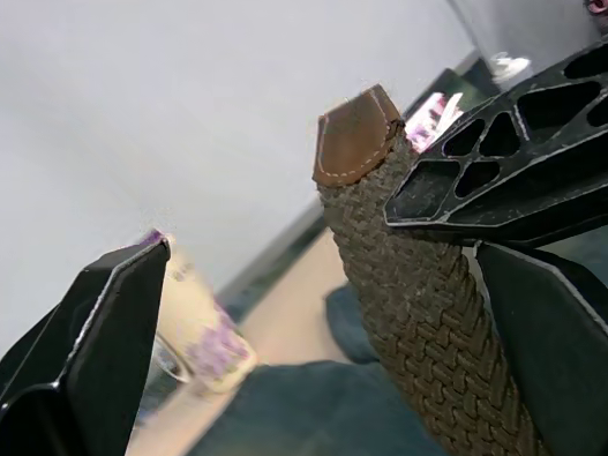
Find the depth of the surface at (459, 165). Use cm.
10.2
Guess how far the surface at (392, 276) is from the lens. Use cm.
12.6
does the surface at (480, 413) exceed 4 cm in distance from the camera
Yes.
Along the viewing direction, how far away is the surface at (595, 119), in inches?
3.0
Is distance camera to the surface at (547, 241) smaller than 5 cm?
No.
